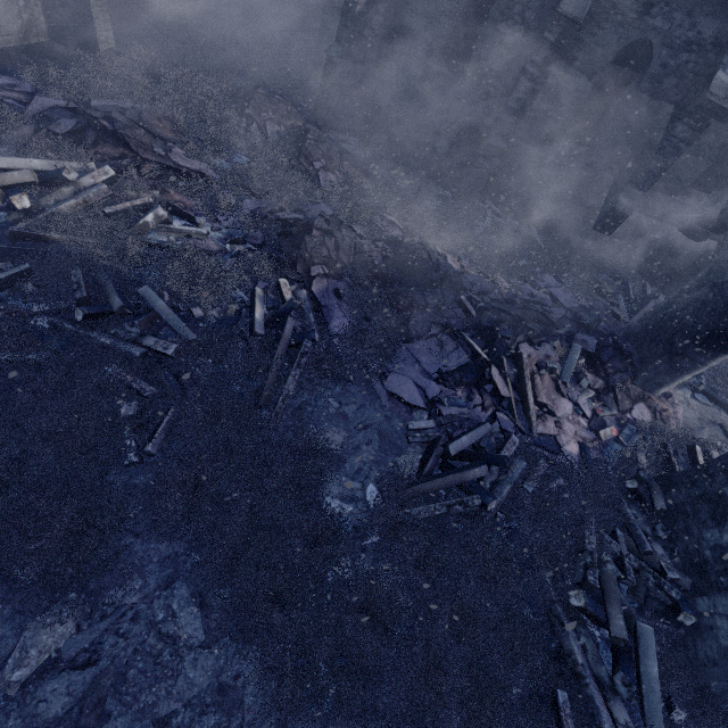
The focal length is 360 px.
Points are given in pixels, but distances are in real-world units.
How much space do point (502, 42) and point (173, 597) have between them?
1426 centimetres

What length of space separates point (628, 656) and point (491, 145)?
11749mm

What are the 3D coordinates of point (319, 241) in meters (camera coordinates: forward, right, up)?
(7.56, -0.93, 2.54)

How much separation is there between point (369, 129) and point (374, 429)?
11.1 meters

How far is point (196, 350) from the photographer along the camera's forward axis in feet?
18.9

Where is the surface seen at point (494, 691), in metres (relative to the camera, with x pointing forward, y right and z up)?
(4.38, 1.57, -3.94)

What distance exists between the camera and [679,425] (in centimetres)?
915

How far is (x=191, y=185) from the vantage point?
308 inches

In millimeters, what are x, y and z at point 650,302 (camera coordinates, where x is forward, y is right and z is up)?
(11414, 8971, 1944)

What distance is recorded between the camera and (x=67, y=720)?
3348 millimetres

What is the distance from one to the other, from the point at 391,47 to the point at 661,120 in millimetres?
8010

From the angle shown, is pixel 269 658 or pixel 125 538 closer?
pixel 269 658

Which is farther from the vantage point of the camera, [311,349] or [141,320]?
[311,349]

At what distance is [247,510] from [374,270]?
18.2ft

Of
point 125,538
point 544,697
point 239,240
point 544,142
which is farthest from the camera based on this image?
point 544,142

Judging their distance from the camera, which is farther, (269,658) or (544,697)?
(544,697)

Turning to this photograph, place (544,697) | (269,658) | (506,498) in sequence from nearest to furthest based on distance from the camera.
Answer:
(269,658) → (544,697) → (506,498)

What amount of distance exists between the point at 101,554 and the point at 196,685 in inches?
65.9

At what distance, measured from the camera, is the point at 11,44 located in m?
9.28

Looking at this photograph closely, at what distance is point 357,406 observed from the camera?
6344 millimetres

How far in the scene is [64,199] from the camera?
21.3 feet

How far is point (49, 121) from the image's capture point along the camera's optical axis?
24.7 ft

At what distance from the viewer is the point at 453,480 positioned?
5.70m
